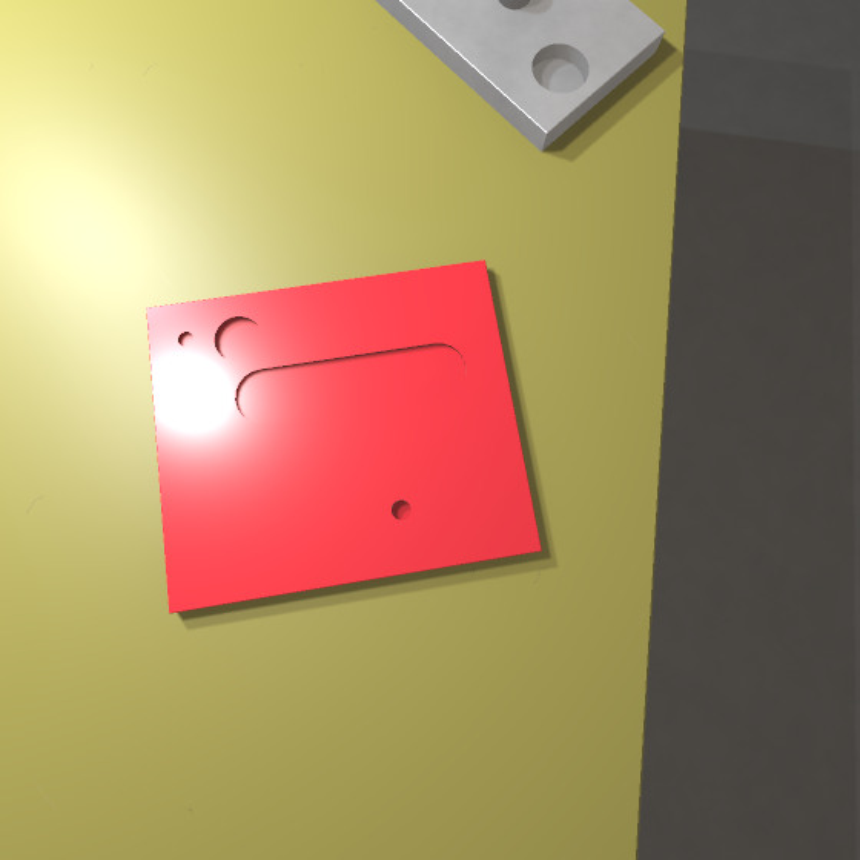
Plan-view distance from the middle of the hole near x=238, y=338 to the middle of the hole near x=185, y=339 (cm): 3.3 cm
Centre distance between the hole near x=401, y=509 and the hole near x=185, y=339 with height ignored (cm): 17.3 cm
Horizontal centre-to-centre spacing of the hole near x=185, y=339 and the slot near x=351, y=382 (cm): 10.9 cm
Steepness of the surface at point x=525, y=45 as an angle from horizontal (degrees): 0 degrees
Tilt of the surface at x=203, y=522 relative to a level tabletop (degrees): 0 degrees
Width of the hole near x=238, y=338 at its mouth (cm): 3.0 cm
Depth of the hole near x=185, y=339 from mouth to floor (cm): 0.4 cm
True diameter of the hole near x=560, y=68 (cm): 4.0 cm
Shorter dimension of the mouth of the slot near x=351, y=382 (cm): 3.5 cm
